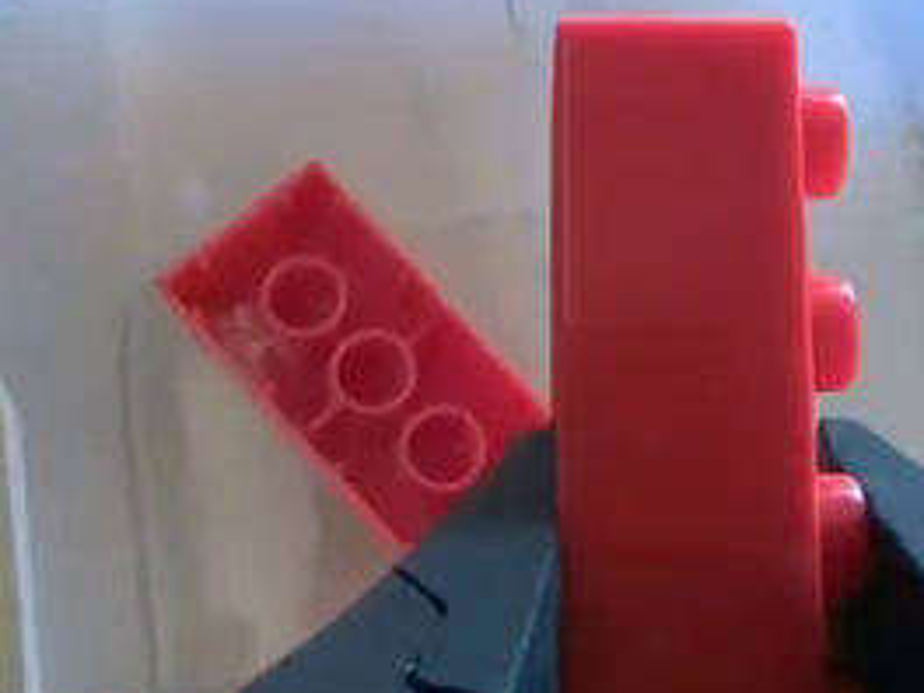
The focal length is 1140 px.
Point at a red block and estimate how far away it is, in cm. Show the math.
Position in the image: (299, 292)
Endpoints: (277, 421), (428, 280)
Apparent size = √((428 − 277)² + (421 − 280)²) = 207 px
Real size ≈ 3.2 cm
Distance = focal length × real size ÷ apparent size = 1140 × 3.2 ÷ 207 = 17.6 cm
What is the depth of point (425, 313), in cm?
17.6
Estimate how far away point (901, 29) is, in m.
0.241
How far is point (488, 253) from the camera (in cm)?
21.2
